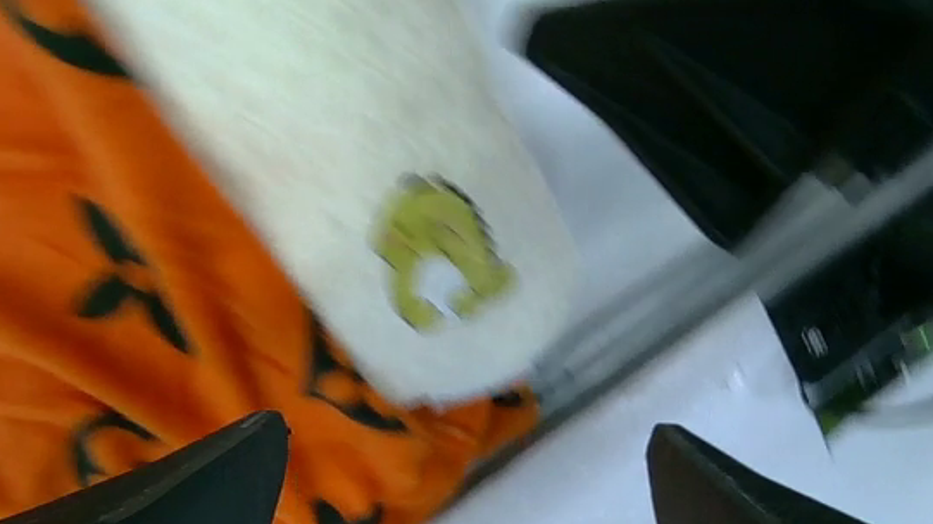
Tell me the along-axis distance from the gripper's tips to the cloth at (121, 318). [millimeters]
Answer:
About 118 mm
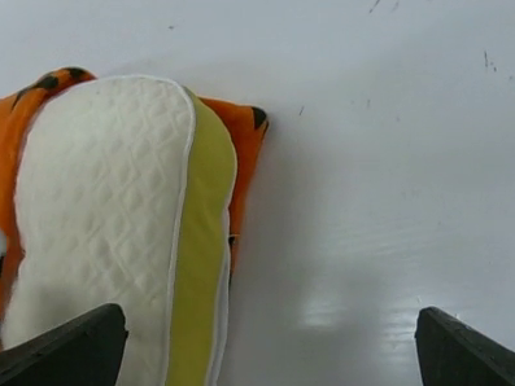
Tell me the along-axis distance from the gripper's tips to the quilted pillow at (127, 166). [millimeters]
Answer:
About 120 mm
